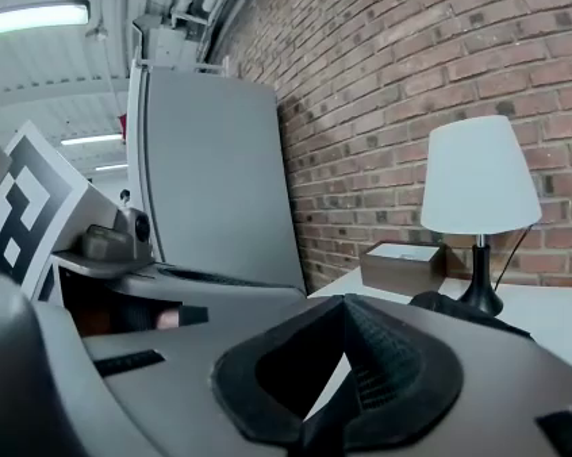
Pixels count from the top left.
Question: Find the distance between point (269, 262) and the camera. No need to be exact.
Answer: 84 centimeters

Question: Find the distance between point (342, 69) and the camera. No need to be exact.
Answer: 54 centimeters

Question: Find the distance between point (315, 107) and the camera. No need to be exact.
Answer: 69 centimeters

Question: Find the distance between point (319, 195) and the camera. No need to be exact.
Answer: 79 centimeters

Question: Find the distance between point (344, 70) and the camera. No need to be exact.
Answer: 54 centimeters

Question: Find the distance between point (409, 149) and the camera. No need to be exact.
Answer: 44 centimeters

